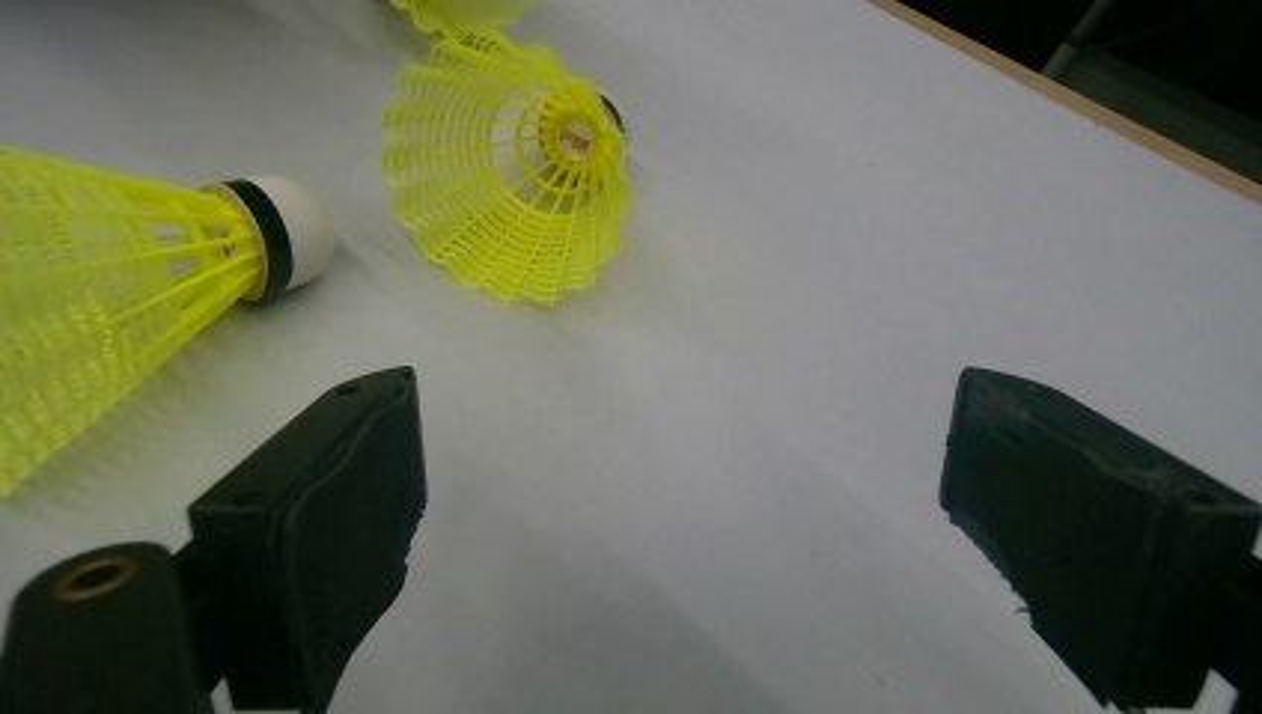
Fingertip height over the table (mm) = 38
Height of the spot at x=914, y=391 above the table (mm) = 0
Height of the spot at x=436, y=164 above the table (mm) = 19
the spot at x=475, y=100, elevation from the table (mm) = 33
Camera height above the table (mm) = 124
